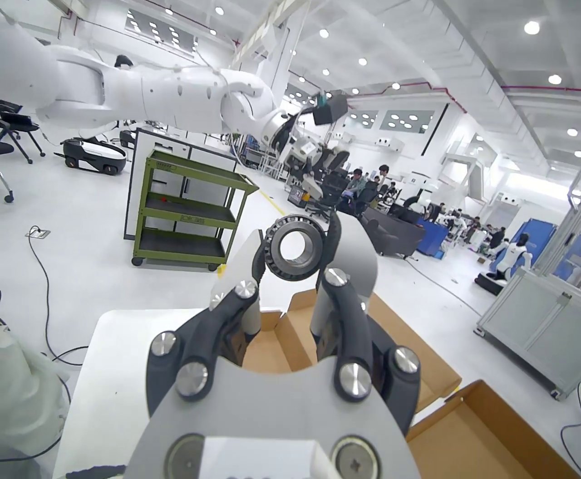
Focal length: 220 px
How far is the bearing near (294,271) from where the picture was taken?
0.130 metres.
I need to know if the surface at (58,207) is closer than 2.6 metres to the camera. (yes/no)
Yes.
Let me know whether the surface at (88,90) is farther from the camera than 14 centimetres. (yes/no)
Yes.
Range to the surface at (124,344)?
Its depth is about 0.436 metres.
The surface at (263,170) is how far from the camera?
It's 5.109 metres away.
